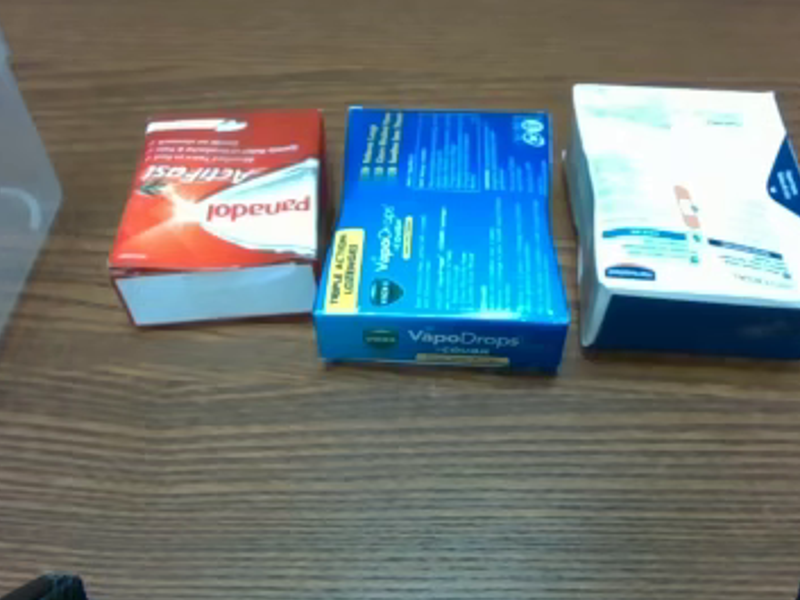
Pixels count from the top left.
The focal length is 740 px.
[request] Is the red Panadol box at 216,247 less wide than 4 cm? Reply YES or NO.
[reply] NO
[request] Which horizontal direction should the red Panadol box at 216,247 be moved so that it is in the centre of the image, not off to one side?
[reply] right
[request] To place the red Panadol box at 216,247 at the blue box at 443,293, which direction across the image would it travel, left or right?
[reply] right
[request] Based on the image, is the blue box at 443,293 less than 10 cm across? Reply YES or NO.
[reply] YES
